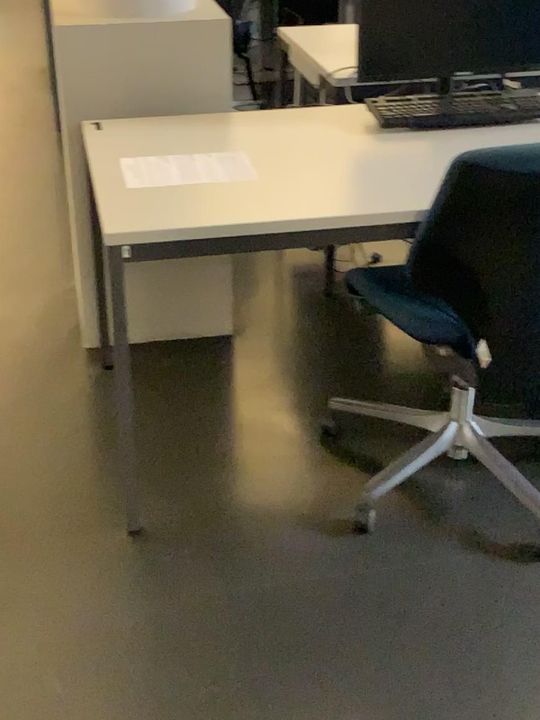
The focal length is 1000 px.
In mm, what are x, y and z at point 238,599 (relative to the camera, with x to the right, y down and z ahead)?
(-66, 488, 2083)

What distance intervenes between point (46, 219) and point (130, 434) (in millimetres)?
1601

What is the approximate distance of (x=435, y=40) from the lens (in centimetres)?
249

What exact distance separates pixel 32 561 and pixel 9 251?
1756 millimetres

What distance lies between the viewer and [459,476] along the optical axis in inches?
96.7

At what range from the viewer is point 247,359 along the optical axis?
9.64 feet

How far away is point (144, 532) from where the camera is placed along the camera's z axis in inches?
89.1

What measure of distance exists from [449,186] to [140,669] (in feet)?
3.58

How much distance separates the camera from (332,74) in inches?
130

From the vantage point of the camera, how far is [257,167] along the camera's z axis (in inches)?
88.9

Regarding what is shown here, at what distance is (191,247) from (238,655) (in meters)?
0.79

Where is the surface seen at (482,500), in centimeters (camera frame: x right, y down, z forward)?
(49, 33, 239)

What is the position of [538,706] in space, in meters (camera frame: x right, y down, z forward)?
(0.48, 0.62, 1.86)

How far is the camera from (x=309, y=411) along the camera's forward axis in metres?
2.72

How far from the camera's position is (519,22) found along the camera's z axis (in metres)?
2.53

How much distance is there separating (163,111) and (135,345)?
0.70m

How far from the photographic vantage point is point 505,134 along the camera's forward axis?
2.44 meters
